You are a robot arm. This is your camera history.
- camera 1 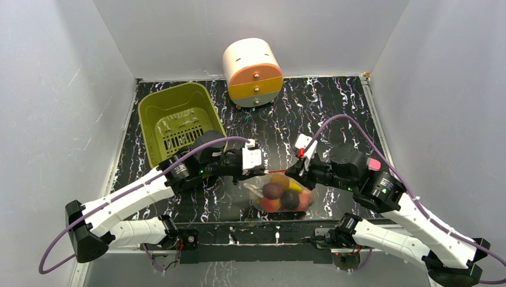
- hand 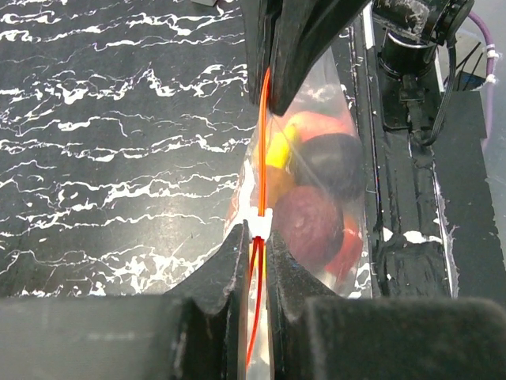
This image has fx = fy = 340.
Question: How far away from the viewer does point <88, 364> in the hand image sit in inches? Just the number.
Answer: 1.2

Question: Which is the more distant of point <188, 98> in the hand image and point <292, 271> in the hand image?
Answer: point <188, 98> in the hand image

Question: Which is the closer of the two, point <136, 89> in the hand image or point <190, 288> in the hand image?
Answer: point <190, 288> in the hand image

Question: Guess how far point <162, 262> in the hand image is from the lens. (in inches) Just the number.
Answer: 16.0

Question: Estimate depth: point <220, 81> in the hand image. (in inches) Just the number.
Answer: 18.8

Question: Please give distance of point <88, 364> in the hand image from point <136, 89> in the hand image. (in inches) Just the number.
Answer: 20.5

